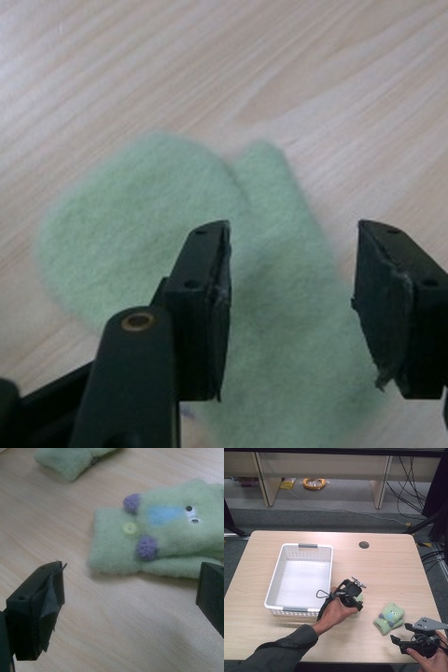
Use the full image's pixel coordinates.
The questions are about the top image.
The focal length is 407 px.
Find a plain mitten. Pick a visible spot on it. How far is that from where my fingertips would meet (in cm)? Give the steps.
Where the fingertips would meet: at (297, 251), depth ≈ 11.4 cm
Plain mitten: at (174, 232), depth ≈ 12.7 cm
Forward = object depth - fingertip depth = 12.7 - 11.4 = 1.3 cm
Right of the fingertips ≈ -3.7 cm
Down from the fingertips ≈ -0.5 cm
Total distance = √(forward² + right² + down²) = √(1.3² + (-3.7)² + (-0.5)²) = 4.0 cm
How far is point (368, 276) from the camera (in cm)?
9.6
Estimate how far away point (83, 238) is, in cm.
13.5
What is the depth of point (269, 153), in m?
0.158
